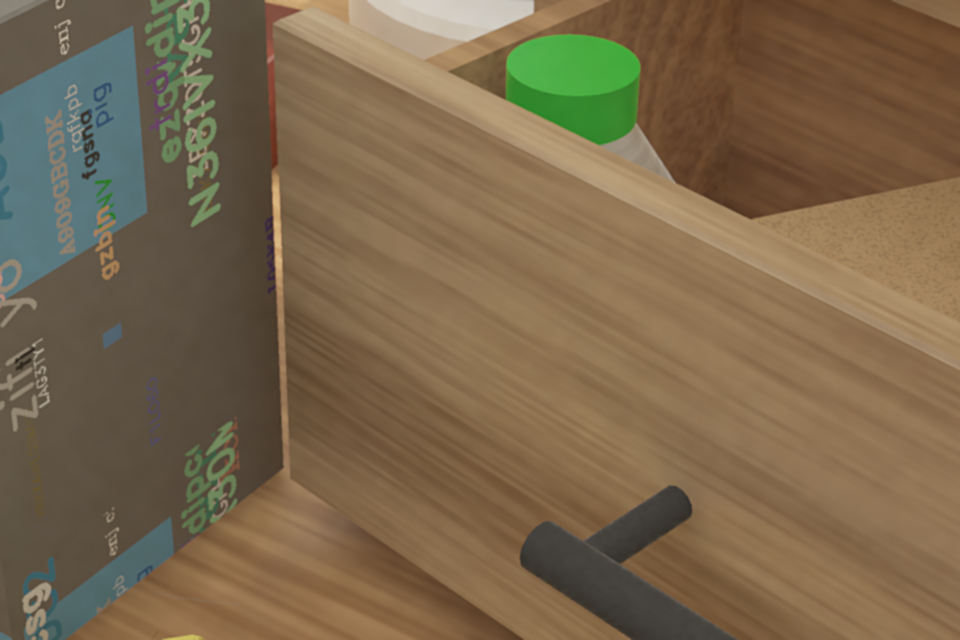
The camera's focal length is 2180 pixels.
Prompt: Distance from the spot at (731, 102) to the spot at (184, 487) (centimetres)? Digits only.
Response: 18.6

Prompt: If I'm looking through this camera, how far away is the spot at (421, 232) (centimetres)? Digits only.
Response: 46.7

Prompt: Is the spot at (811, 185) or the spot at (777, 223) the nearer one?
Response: spot at (777, 223)

